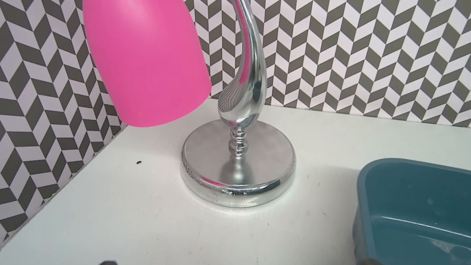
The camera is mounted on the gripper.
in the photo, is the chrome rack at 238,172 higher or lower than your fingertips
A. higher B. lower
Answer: A
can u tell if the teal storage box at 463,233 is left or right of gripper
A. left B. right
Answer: B
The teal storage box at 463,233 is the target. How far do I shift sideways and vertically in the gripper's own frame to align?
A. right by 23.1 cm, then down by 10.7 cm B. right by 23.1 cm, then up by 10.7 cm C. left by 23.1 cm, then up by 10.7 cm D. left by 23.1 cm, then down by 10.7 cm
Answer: A
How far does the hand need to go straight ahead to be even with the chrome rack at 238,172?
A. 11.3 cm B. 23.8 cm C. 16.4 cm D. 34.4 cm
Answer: C
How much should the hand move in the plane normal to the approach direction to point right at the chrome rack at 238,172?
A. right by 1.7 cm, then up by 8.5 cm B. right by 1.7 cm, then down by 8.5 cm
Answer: B
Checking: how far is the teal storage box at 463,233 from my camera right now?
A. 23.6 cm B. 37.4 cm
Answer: A
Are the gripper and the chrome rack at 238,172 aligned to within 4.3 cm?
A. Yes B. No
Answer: B
